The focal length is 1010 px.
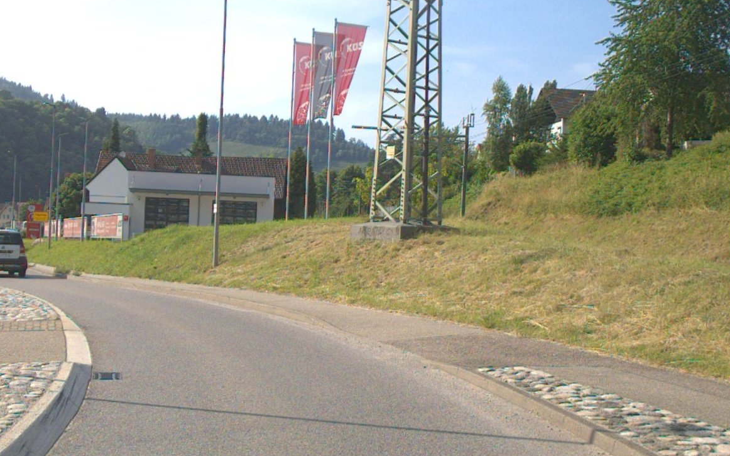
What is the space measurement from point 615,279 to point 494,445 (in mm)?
9190

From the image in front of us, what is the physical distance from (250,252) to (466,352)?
57.4 ft

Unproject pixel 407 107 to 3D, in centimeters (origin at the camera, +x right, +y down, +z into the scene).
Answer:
(104, -282, 2512)

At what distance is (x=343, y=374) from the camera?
34.8ft

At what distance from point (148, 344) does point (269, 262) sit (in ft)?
46.8

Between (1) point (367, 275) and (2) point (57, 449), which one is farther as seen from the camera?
(1) point (367, 275)

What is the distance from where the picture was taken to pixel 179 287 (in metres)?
25.6

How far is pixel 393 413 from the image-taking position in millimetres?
8471

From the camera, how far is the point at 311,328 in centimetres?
1585

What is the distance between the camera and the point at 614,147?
80.9 metres

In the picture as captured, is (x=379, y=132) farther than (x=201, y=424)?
Yes

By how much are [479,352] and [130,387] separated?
4.75 meters

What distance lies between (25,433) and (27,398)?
1.20m

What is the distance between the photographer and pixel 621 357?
11894 mm

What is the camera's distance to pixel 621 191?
57978 millimetres

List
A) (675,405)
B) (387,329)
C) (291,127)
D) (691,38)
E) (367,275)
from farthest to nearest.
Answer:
(691,38)
(291,127)
(367,275)
(387,329)
(675,405)

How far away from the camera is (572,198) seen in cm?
6619

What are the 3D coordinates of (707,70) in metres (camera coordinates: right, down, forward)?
(20.10, -8.87, 61.26)

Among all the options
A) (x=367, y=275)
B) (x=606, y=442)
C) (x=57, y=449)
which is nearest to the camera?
(x=57, y=449)

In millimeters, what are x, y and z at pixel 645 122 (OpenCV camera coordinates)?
(20512, -7370, 76052)

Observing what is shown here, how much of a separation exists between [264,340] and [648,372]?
5470 millimetres

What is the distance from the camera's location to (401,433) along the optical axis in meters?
7.64

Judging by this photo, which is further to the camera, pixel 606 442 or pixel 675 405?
pixel 675 405
